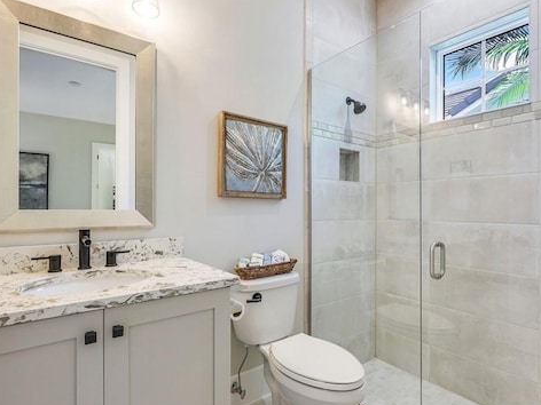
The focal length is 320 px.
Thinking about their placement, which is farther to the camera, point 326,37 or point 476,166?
point 326,37

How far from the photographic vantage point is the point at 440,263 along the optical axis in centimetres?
206

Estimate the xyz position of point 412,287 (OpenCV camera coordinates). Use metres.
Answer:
(0.94, 0.57, 2.14)

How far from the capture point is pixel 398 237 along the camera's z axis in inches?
86.3

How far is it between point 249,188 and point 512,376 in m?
1.79

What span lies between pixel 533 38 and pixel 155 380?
2418mm

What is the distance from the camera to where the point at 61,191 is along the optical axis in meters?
1.32

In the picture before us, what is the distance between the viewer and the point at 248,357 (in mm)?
1885

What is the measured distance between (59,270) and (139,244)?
0.33 m

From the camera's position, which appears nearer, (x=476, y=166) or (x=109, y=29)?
(x=109, y=29)

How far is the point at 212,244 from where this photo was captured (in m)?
1.74

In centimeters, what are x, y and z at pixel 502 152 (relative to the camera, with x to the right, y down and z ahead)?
(131, -28, 183)

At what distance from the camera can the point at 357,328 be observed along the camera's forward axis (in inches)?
87.4

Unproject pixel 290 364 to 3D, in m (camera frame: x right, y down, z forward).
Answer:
(0.09, 0.71, 1.40)

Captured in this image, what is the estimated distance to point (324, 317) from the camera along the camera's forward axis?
2169mm

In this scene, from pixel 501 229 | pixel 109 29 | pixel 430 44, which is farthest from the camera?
pixel 430 44

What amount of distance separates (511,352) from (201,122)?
211cm

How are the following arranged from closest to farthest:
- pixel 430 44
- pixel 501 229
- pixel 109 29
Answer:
pixel 109 29
pixel 501 229
pixel 430 44

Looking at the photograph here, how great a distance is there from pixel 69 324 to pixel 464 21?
8.55 ft

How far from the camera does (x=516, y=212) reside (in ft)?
5.83

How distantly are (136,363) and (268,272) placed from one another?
841 millimetres

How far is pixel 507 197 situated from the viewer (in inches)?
71.2

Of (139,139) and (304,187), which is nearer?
(139,139)
